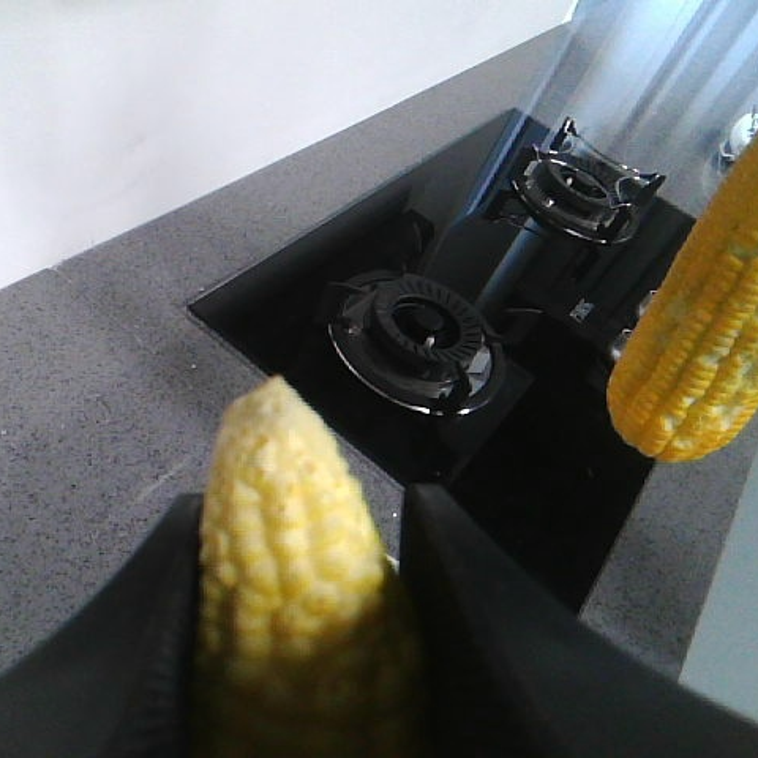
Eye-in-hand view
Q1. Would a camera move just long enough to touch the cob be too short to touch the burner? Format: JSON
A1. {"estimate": "yes"}

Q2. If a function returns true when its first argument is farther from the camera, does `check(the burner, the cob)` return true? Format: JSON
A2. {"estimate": "yes"}

